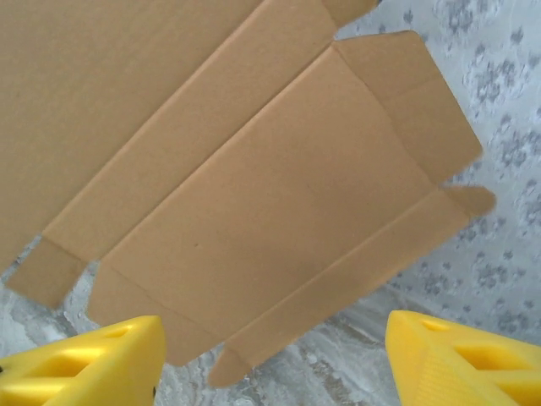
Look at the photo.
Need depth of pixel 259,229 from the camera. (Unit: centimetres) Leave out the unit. 28
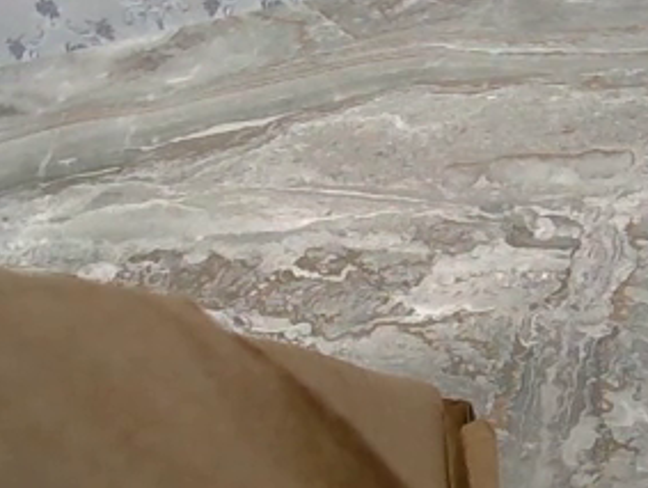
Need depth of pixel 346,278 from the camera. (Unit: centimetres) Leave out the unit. 31
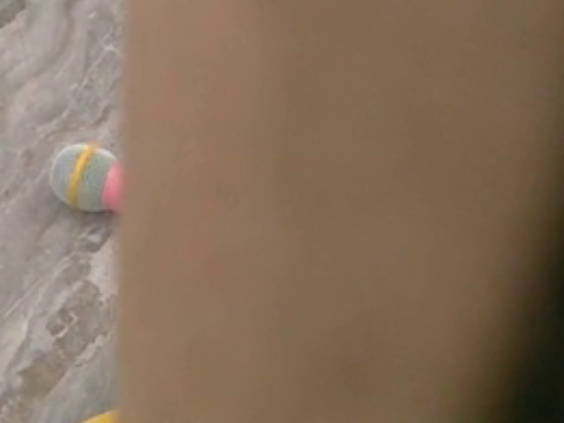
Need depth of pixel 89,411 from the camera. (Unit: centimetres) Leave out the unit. 55
